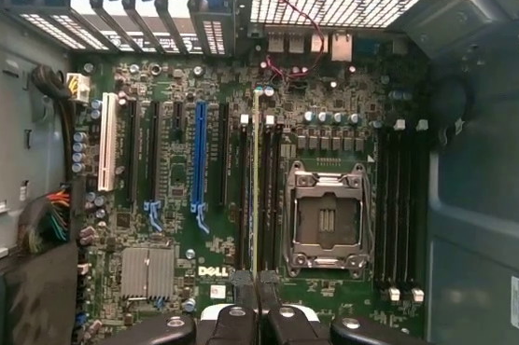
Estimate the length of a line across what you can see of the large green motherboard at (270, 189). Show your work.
Real size ≈ 29.6 cm
Opposite edges: (88, 193), (415, 187)
Apparent size = sqrt((415 - 88)^2 + (193 - 187)^2) = 327 px
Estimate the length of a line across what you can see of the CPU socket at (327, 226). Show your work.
Real size ≈ 8.4 cm
Opposite edges: (327, 268), (329, 174)
Apparent size = sqrt((329 - 327)^2 + (268 - 174)^2) = 94 px
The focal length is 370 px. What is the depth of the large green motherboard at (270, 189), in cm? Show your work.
Distance from the camera = focal length * real size / apparent size = 370 * 29.6 / 327 = 33.5 cm
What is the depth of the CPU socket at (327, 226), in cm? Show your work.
Distance from the camera = focal length * real size / apparent size = 370 * 8.4 / 94 = 33.1 cm
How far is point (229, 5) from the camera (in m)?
0.23
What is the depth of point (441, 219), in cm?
31.3
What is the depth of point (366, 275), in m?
0.33
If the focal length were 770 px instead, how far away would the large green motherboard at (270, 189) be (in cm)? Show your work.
Distance from the camera = focal length * real size / apparent size = 770 * 29.6 / 327 = 69.7 cm
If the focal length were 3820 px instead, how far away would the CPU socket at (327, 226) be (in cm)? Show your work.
Distance from the camera = focal length * real size / apparent size = 3820 * 8.4 / 94 = 341.4 cm
